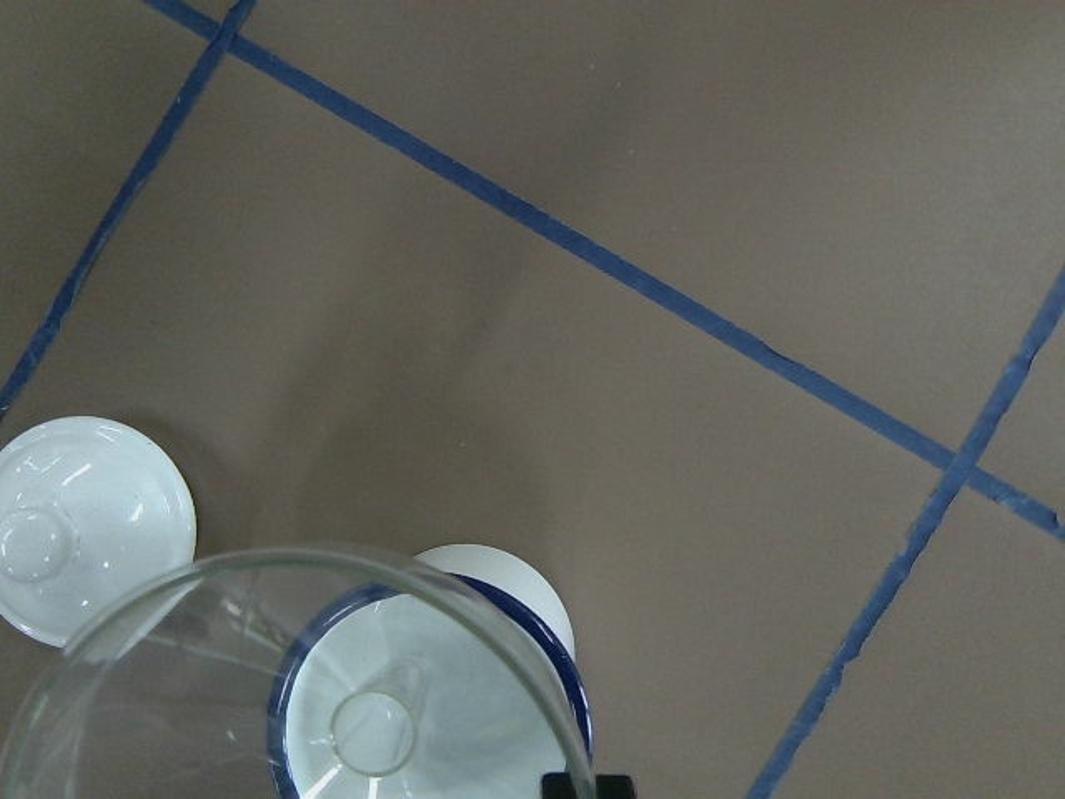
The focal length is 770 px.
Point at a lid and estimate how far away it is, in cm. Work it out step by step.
Position in the image: (97, 516)
Opposite edges: (98, 418), (98, 611)
Size in the image = 611 − 418 = 193 px
Real size ≈ 8.9 cm
Distance = focal length × real size / size in the image = 770 × 8.9 / 193 = 35.5 cm
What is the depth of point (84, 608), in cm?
35.5
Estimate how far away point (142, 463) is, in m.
0.360
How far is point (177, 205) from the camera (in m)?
0.370
